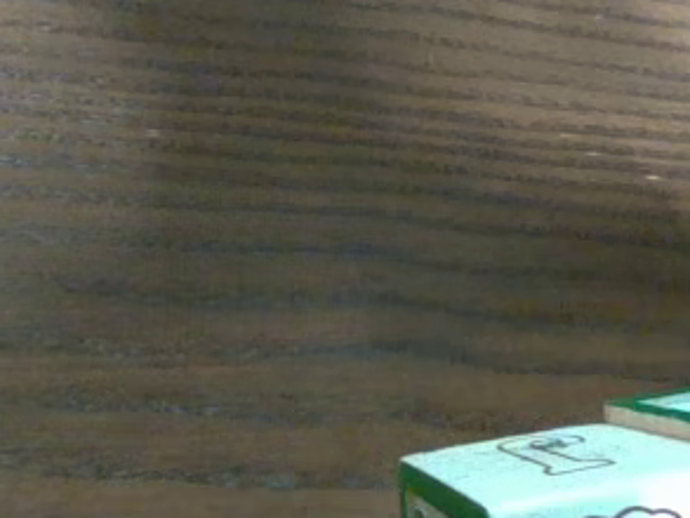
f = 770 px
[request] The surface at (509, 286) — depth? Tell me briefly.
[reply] I'd say 133 mm.
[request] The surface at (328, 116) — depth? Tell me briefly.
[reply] I'd say 128 mm.
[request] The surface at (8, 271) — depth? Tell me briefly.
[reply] I'd say 113 mm.
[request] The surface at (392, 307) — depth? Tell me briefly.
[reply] I'd say 128 mm.
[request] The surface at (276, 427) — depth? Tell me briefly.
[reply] I'd say 121 mm.
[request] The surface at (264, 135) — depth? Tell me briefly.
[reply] I'd say 125 mm.
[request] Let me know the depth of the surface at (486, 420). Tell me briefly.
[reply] I'd estimate 130 mm.
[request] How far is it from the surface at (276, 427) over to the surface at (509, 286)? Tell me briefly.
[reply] Roughly 47 mm in a straight line.
